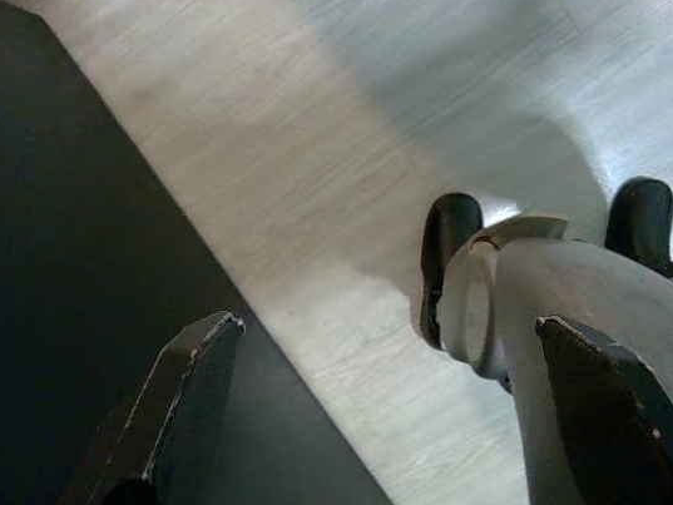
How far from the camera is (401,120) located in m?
0.572

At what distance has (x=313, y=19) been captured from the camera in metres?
0.568

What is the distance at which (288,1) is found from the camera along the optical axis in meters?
0.570

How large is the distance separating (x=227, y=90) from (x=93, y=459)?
1.873ft

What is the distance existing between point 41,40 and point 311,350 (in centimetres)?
45.3

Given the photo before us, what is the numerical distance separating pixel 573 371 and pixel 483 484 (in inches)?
24.34

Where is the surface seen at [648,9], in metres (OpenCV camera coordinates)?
(0.327, -0.255, 0.526)

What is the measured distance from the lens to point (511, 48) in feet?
1.791

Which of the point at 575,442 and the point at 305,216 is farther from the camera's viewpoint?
the point at 305,216

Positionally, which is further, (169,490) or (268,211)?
(268,211)

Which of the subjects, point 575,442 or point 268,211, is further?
point 268,211

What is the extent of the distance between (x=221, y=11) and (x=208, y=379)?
0.581 meters

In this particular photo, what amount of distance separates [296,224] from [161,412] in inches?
20.98

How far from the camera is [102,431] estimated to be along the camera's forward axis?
7.4cm

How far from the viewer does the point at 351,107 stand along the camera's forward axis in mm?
578

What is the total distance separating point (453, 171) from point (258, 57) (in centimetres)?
25.2

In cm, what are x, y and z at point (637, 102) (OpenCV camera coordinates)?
(32.3, -16.2, 53.7)

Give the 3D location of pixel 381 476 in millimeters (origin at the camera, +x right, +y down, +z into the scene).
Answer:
(58, 289, 650)

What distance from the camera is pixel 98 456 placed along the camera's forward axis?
0.070 m

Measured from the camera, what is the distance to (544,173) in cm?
55.8

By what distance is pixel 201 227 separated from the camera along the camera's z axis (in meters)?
0.625
